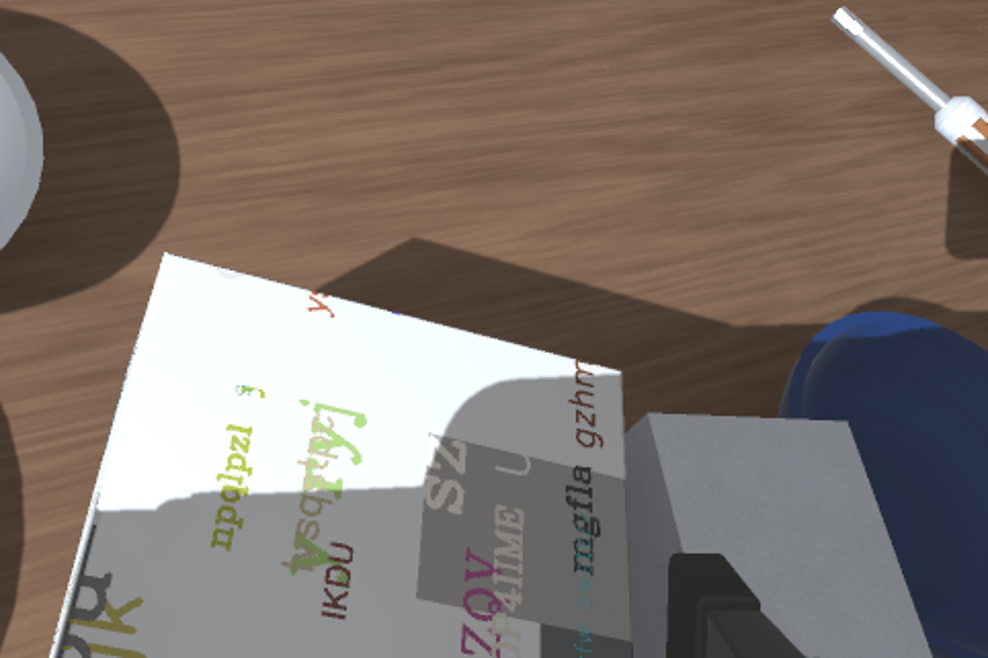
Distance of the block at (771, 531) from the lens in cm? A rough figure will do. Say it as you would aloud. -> Twenty centimetres.
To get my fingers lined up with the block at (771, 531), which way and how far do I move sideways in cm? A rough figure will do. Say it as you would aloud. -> Seven centimetres right.
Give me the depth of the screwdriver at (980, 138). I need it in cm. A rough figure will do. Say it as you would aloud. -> Thirty-six centimetres.
